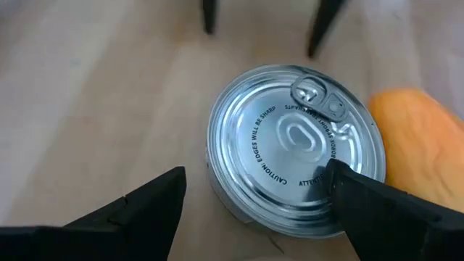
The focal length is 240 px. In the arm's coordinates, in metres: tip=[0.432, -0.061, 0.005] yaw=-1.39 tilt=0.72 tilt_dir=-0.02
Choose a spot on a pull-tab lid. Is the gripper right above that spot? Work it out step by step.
Pull-tab lid: pixel (297, 170)
Spot straight below the gripper: (255, 174)
Offset right in the image ≈ 0.016 m
Offset up in the image ≈ 0.001 m
Image right, in the arm's axes = (cos(yaw), sin(yaw)) = (cos(-1.39), sin(-1.39)) = (0.180, -0.984)
Image up, in the arm's axes = (-sin(yaw), cos(yaw)) = (0.984, 0.180)
Move = offset right * image right + offset up * image up = 0.016 * (0.180, -0.984) + 0.001 * (0.984, 0.180) = (0.004, -0.016) m
Goal = tip + move = (0.432, -0.061) + (0.004, -0.016) = (0.436, -0.077) m
Distance to move = sqrt(0.004^2 + (-0.016)^2) = 0.016 m
Lined up (within 0.02 m)? 0.016 < 0.02, so yes
